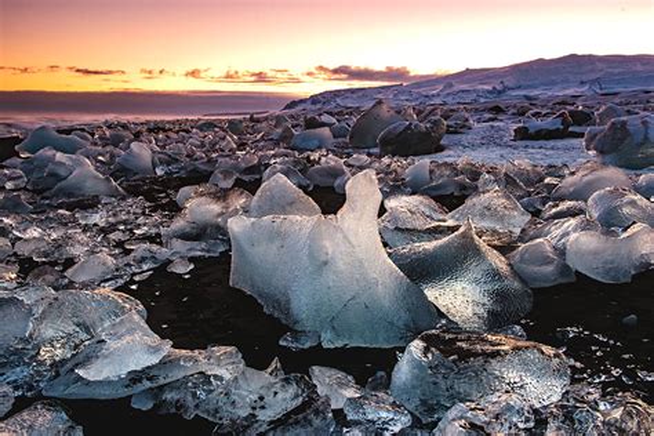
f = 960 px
The ice chunk at column 330, row 272 width?
Answer:
Maybe 0.60 m.
The ice chunk at column 330, row 272 is how far from the camera?
Answer:
Estimated at 2.49 m.
